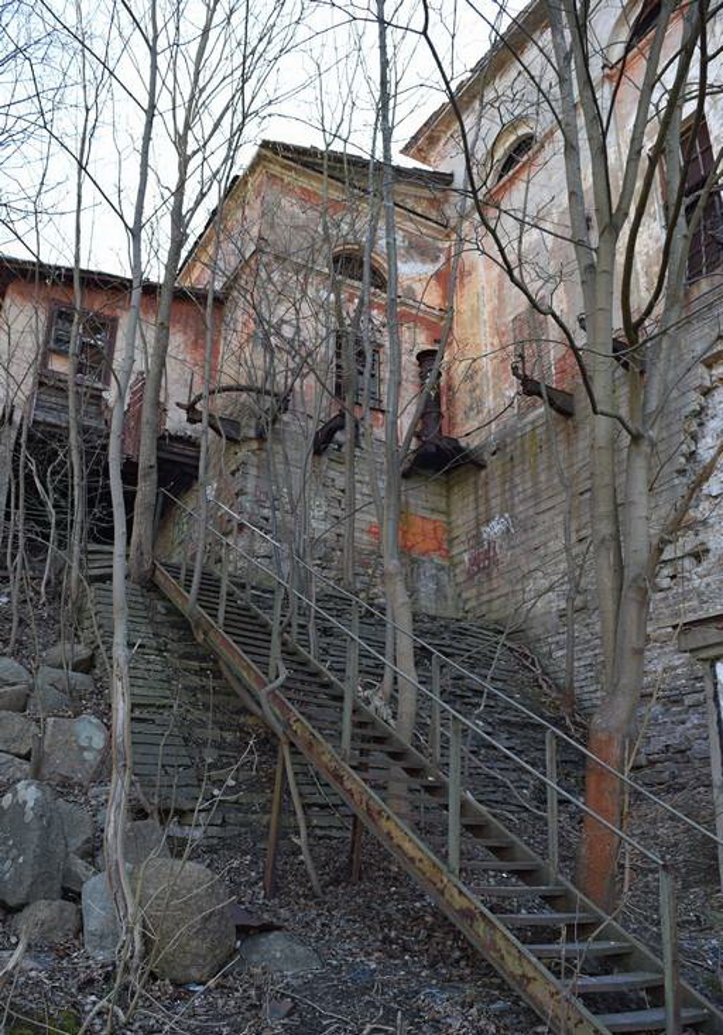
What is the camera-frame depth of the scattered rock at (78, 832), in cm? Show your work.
Edges: (71, 802), (83, 858)
Actual size parallel to the image plane: about 37.9 cm
Apparent size = sqrt((83 - 71)^2 + (858 - 802)^2) = 57 px
Focal length: about 870 px
Depth = focal length * actual size / apparent size = 870 * 37.9 / 57 = 578.5 cm
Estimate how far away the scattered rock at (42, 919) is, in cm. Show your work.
Edges: (12, 922), (80, 922)
Actual size parallel to the image plane: about 37.9 cm
Apparent size = 80 - 12 = 68 px
Depth = focal length * actual size / apparent size = 870 * 37.9 / 68 = 484.9 cm
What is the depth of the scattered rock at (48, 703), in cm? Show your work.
Edges: (28, 701), (70, 701)
Actual size parallel to the image plane: about 36.2 cm
Apparent size = 70 - 28 = 42 px
Depth = focal length * actual size / apparent size = 870 * 36.2 / 42 = 749.9 cm
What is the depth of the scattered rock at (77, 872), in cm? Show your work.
Edges: (84, 860), (66, 891)
Actual size parallel to the image plane: about 22.0 cm
Apparent size = sqrt((84 - 66)^2 + (891 - 860)^2) = 36 px
Depth = focal length * actual size / apparent size = 870 * 22.0 / 36 = 531.7 cm
